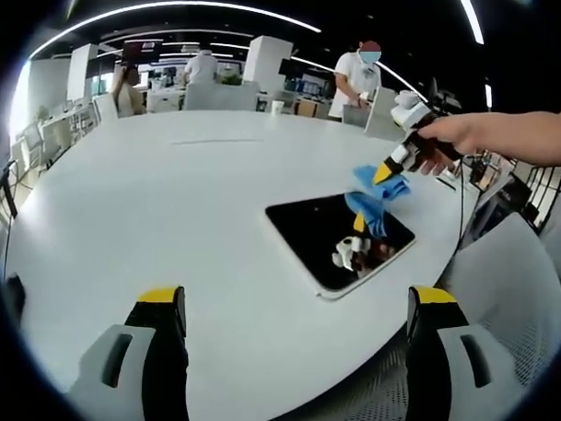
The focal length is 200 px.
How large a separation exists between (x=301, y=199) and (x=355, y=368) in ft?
0.908

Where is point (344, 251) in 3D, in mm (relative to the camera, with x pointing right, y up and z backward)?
(87, -55, -250)

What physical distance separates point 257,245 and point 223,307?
0.308 ft

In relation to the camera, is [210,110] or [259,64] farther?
[259,64]

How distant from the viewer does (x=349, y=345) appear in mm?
146

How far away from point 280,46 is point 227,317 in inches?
254.89

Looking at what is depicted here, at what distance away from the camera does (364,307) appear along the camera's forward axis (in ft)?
0.605

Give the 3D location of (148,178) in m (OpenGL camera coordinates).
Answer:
(-0.272, 0.067, -0.331)

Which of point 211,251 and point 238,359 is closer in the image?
point 238,359

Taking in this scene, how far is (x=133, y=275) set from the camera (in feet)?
0.544

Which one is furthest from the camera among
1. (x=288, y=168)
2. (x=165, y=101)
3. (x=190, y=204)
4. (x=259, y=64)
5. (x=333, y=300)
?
(x=259, y=64)

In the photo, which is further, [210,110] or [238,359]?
[210,110]

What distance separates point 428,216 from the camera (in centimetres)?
39.2

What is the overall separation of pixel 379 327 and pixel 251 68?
20.670 ft

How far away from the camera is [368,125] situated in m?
1.144

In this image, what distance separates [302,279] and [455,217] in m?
0.577

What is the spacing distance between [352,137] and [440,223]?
0.747 meters

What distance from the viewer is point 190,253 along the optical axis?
212 millimetres

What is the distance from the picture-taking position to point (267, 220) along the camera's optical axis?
28.0 centimetres

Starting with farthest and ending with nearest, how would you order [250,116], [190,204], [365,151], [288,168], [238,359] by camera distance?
[250,116], [365,151], [288,168], [190,204], [238,359]

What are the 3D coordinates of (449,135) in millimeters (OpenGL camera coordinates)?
(289, 133, -224)

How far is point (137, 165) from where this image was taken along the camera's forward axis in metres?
0.373

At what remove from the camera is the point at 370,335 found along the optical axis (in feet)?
0.509
